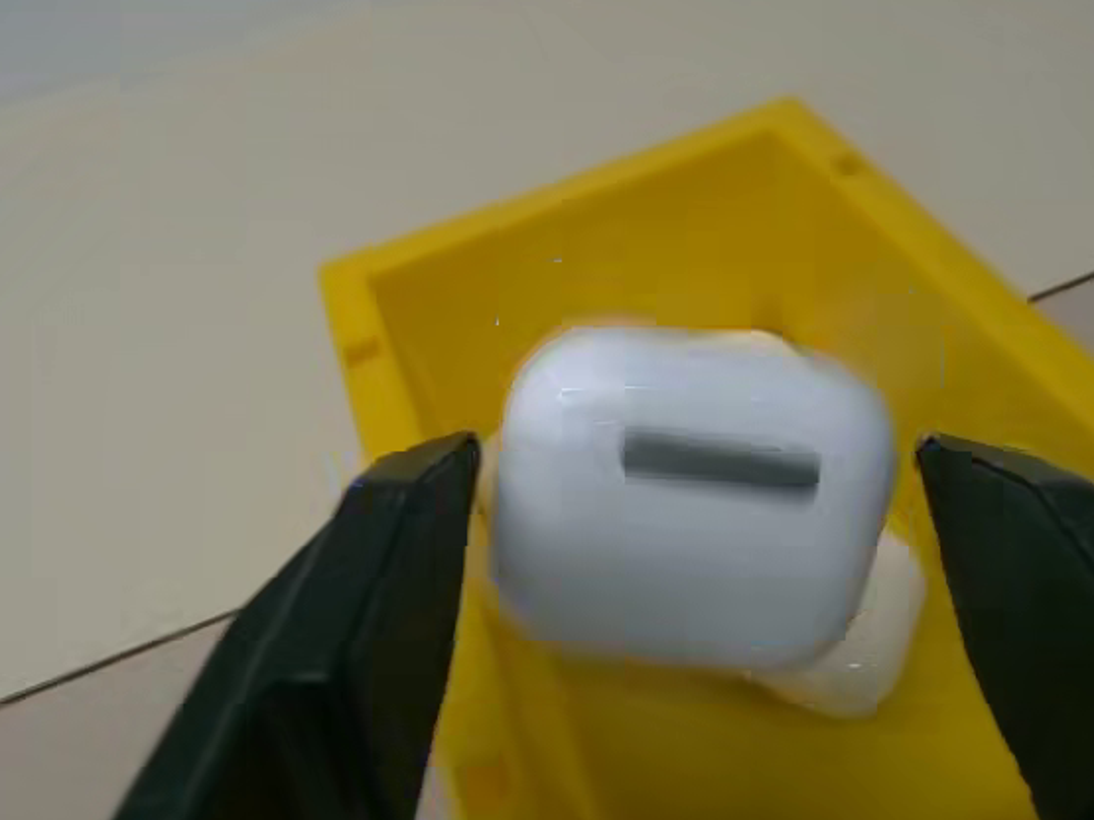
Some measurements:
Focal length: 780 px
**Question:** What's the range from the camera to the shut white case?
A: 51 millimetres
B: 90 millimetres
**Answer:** B: 90 millimetres

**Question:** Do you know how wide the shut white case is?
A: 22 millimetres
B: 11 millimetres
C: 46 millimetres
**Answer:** C: 46 millimetres

